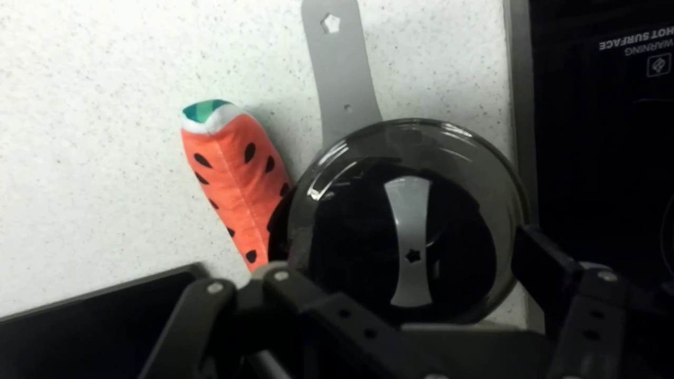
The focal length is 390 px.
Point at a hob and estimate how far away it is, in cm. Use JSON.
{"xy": [595, 152], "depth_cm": 22.5}
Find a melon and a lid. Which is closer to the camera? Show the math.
Melon: pixel (235, 182), depth: about 20.5 cm
Lid: pixel (410, 226), depth: about 16.0 cm
Comparison: 16.0 < 20.5
Answer: lid
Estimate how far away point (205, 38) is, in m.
0.227
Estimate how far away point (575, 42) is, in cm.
20.0
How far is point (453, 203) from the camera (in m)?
0.159
